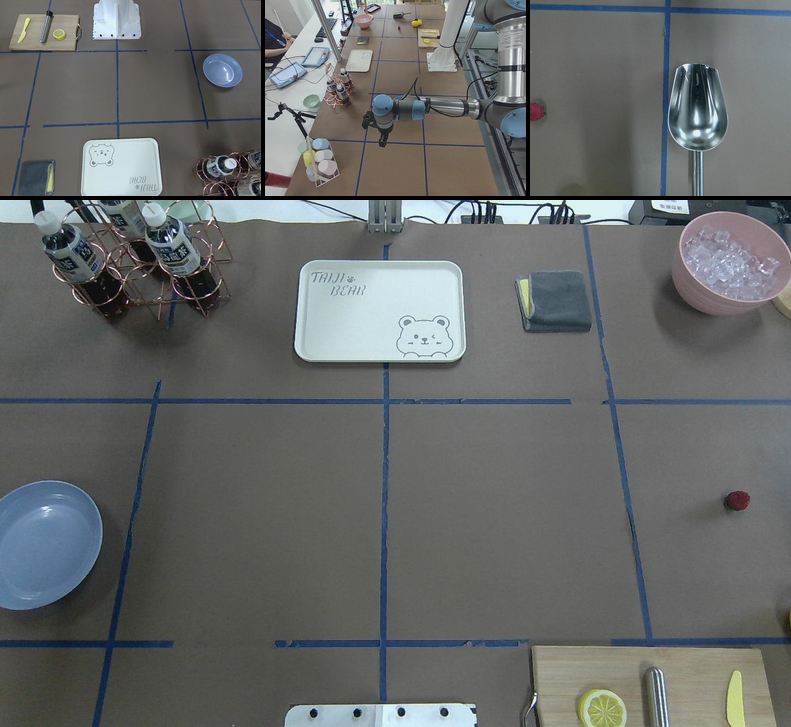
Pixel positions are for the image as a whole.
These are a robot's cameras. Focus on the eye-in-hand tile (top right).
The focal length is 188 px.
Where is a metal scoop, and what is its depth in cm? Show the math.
Location: (697, 110)
Endpoints: (669, 130), (726, 130)
Apparent span = 726 - 669 = 57 px
Real span: about 9.6 cm
Distance = focal length * real span / apparent span = 188 * 9.6 / 57 = 31.7 cm
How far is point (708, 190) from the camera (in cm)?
35.2
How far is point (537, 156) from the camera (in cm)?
34.3
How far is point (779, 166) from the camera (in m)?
0.352
